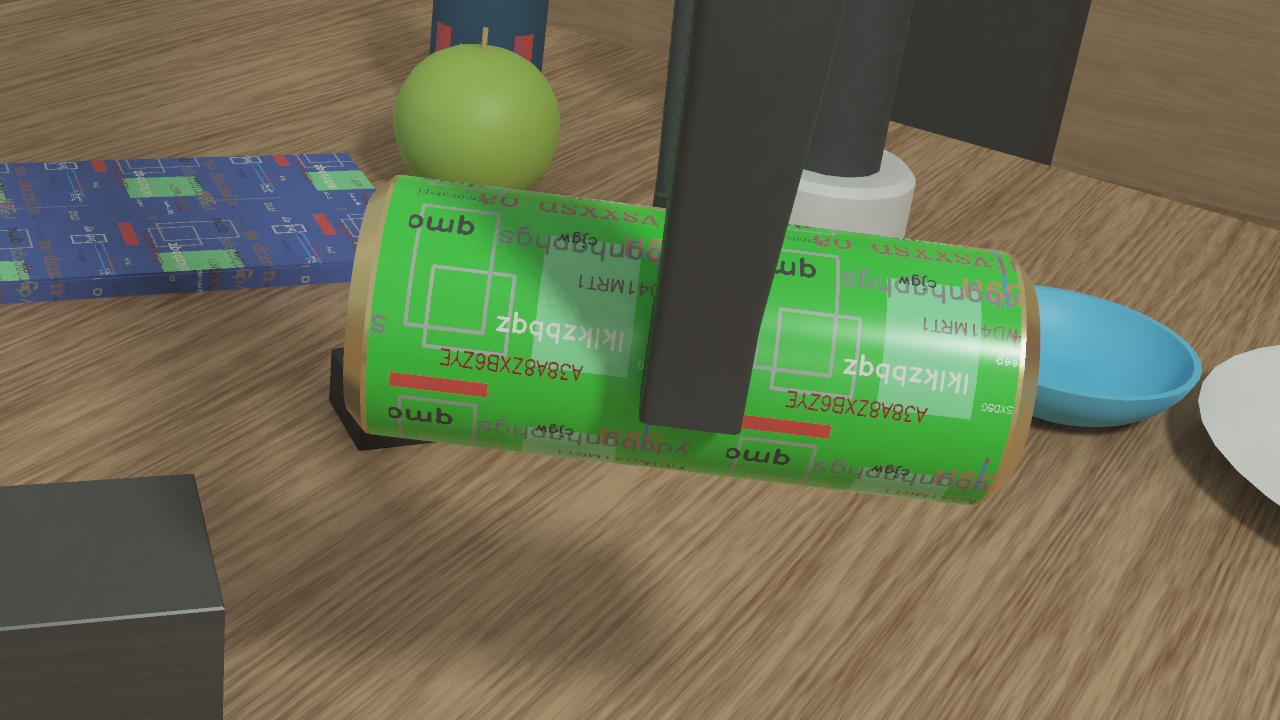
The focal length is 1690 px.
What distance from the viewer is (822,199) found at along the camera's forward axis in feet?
2.53

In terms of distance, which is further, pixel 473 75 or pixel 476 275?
pixel 473 75

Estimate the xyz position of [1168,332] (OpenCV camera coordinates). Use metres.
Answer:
(0.216, -0.011, 0.691)

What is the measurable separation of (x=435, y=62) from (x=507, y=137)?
0.05 meters

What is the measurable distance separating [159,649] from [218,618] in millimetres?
15

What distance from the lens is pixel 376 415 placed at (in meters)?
0.33

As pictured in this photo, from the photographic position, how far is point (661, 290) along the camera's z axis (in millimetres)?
298

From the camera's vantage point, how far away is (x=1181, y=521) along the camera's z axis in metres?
0.60

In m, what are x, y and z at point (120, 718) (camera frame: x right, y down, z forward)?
(-0.120, 0.083, 0.392)

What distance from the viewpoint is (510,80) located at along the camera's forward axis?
0.76 m

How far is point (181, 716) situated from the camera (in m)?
0.40

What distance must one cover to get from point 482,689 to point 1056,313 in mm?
349

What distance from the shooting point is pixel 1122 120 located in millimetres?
3287

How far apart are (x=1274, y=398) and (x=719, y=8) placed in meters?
0.49

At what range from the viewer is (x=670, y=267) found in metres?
0.29

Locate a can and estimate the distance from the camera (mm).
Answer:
(571, 326), 320 mm

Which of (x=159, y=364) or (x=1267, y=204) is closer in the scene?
(x=159, y=364)
